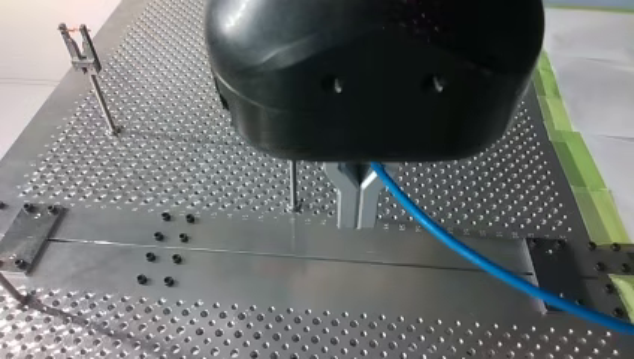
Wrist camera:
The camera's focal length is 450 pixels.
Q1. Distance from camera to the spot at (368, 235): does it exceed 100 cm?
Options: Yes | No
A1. No

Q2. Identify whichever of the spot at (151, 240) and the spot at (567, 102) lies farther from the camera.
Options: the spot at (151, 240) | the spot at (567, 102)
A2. the spot at (567, 102)

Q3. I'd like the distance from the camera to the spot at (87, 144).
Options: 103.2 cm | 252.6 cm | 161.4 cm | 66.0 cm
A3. 66.0 cm

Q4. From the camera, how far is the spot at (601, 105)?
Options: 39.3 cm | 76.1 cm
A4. 76.1 cm

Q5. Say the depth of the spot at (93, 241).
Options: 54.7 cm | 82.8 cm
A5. 54.7 cm

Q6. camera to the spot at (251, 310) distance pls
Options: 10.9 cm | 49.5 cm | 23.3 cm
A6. 49.5 cm

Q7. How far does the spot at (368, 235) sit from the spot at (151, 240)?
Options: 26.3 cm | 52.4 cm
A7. 26.3 cm

